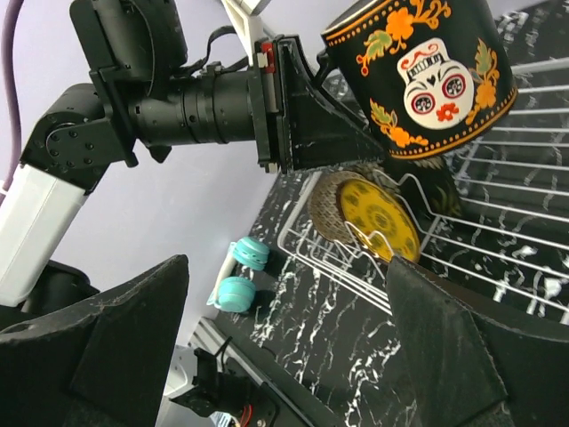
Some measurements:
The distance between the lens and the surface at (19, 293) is 35 cm.
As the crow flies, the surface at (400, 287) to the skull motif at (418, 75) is 15 cm.
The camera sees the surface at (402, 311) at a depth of 13 cm.
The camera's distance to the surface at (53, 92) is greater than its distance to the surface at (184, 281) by 54 cm.
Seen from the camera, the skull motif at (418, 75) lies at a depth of 22 cm.
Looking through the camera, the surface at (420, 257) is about 50 cm away.
